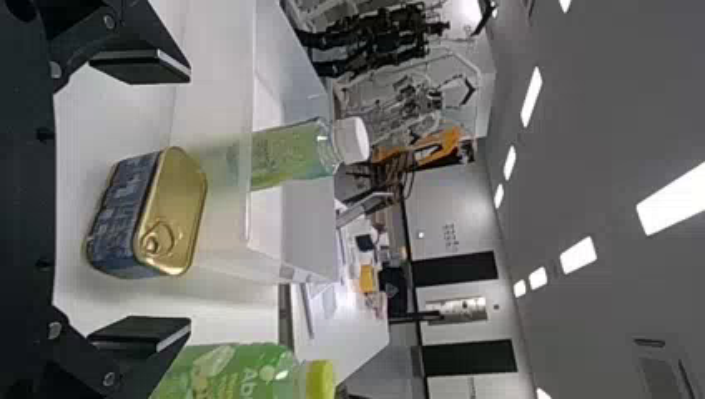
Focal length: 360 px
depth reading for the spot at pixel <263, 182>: 32.0 centimetres.
